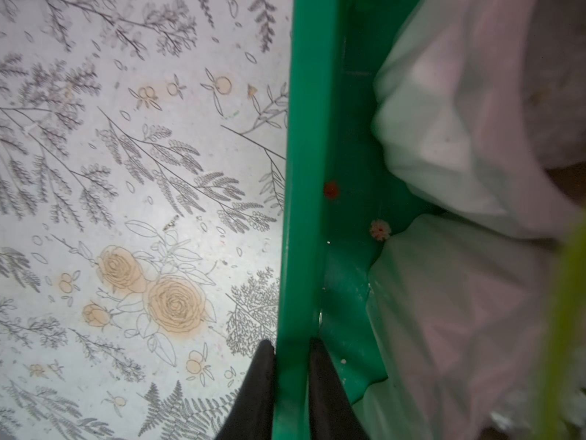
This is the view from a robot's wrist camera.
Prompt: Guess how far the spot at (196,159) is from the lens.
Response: ~13.7 cm

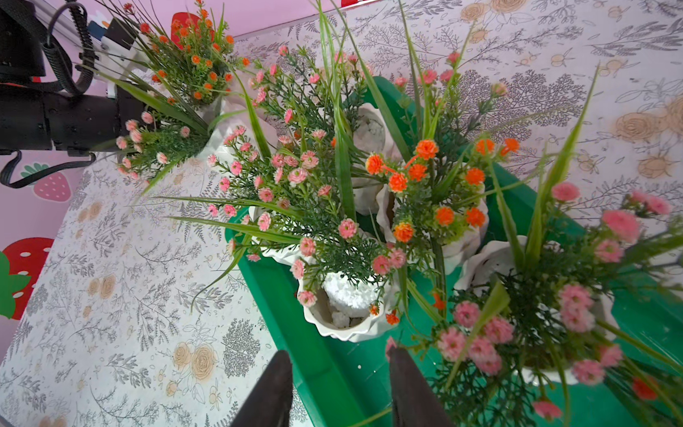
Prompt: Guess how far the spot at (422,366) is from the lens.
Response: ~25.9 cm

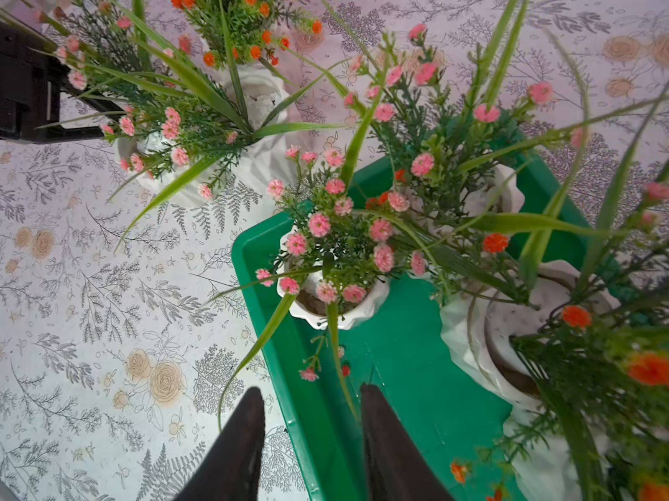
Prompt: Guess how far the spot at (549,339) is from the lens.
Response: ~15.9 cm

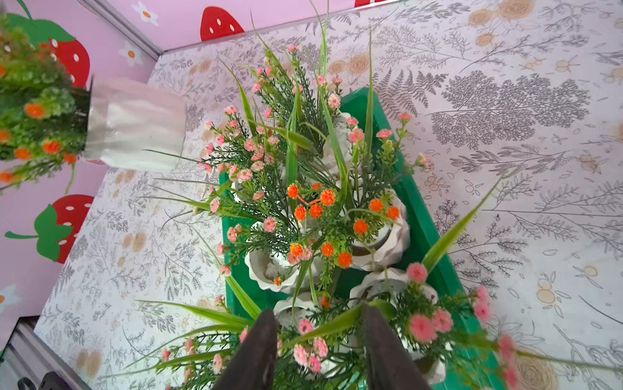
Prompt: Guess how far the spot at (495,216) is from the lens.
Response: ~25.6 cm

